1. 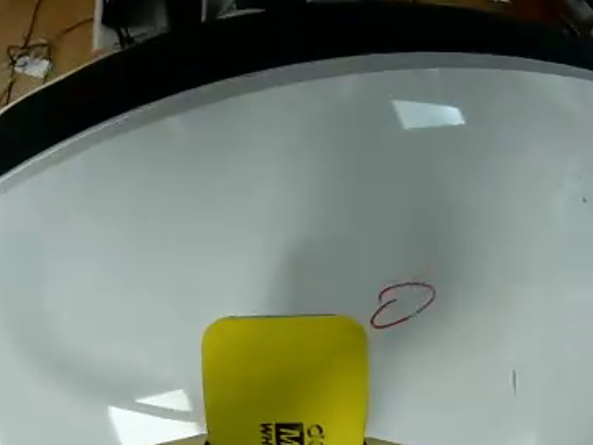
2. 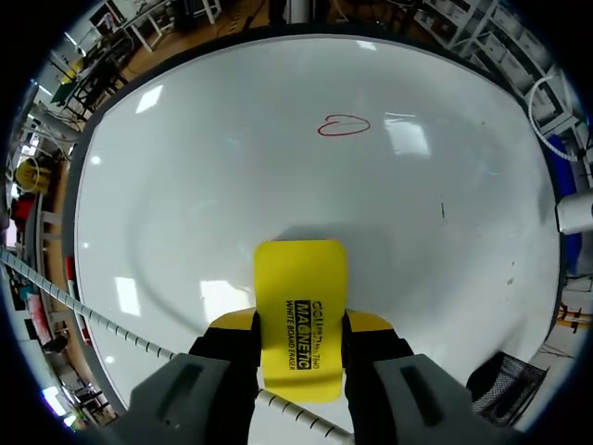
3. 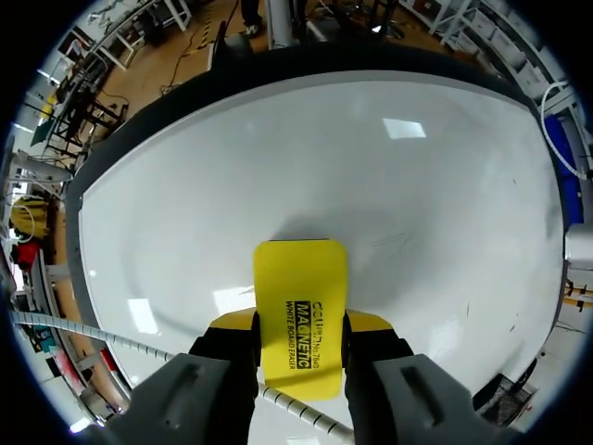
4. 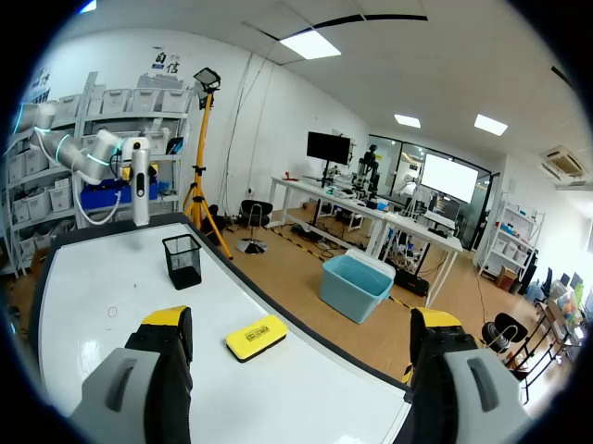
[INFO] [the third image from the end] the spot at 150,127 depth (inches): 5.7
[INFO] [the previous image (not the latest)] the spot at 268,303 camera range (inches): 3.6
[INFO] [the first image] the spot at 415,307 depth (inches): 7.4
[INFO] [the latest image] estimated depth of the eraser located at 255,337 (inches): 11.0
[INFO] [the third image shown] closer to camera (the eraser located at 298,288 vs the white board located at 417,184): eraser
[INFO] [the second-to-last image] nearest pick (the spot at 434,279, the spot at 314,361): spot at 314,361
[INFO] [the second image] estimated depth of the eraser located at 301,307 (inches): 3.6
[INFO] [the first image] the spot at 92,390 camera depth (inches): 6.3
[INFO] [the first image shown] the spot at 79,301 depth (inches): 6.8
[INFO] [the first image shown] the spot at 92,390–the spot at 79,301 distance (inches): 2.1
